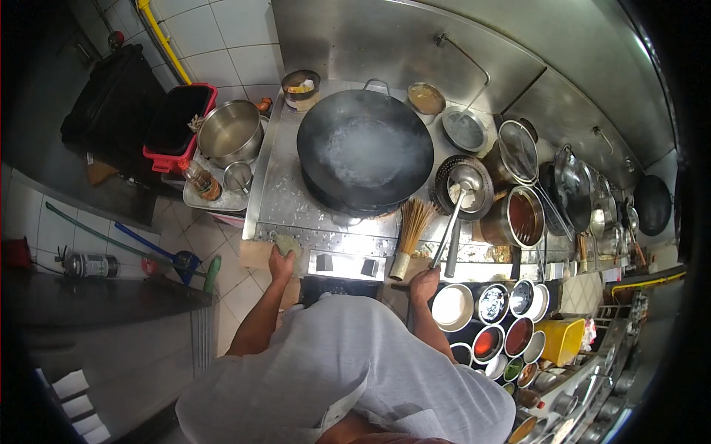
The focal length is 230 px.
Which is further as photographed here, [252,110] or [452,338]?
[252,110]

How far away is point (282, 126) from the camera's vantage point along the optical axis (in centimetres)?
87.6

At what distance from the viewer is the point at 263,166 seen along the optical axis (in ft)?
2.685

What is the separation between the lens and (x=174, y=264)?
1.264 meters

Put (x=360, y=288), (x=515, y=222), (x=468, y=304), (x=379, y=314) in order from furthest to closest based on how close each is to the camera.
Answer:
(x=515, y=222) → (x=360, y=288) → (x=468, y=304) → (x=379, y=314)

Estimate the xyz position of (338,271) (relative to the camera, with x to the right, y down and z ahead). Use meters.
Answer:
(-0.024, 0.196, 0.716)

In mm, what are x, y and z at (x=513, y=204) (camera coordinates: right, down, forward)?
(1664, -62, 1816)

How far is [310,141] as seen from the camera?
682mm

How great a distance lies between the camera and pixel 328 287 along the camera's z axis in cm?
137.9

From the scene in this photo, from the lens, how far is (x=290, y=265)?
0.647m

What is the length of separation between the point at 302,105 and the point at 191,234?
4.085ft

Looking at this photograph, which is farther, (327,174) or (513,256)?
(513,256)

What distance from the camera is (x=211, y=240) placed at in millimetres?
1382

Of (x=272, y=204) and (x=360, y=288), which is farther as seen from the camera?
(x=360, y=288)

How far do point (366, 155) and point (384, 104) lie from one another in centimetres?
21.2

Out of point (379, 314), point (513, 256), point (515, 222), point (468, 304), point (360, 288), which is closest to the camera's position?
point (379, 314)

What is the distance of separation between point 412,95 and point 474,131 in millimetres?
345

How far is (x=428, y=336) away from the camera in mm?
477

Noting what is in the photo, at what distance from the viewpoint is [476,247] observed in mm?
812

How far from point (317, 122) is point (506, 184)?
75.7 cm

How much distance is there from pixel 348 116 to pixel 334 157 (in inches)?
6.40

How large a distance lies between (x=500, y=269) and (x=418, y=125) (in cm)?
126.3

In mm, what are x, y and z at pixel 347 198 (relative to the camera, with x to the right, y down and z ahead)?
(3, -36, 629)
